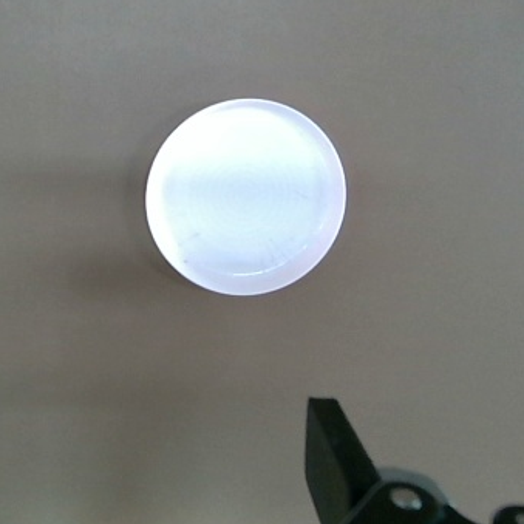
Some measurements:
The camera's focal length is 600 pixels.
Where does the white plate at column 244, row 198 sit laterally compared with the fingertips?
Around 79mm right.
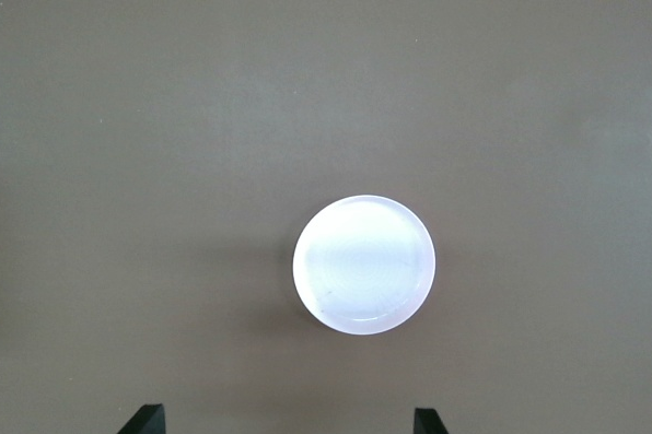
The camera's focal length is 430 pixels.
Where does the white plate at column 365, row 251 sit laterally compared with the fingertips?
Around 73mm right.
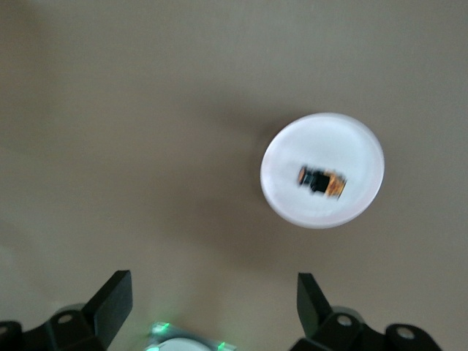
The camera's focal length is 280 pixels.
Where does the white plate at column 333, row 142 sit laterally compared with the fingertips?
Around 162mm right.
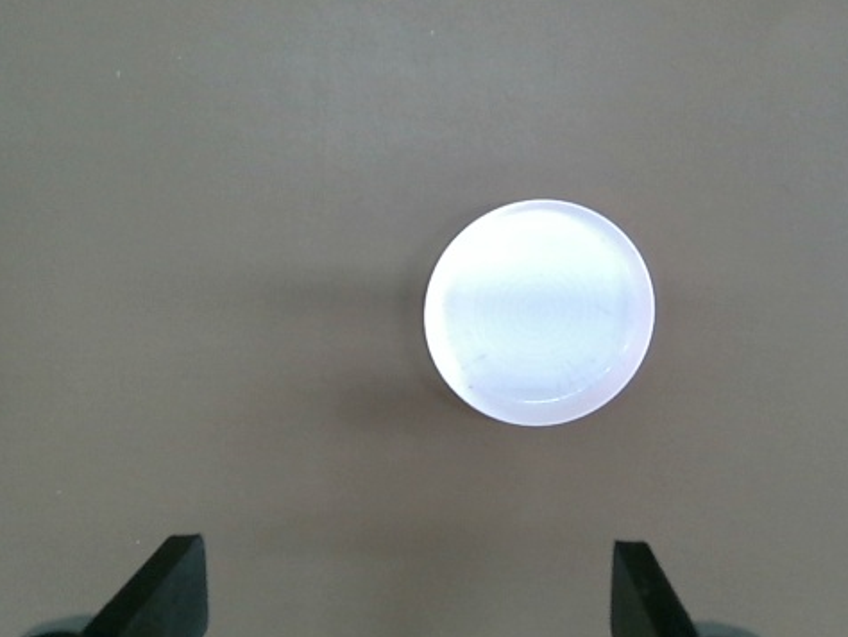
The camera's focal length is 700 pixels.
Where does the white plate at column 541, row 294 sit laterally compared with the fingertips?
Around 80mm right.
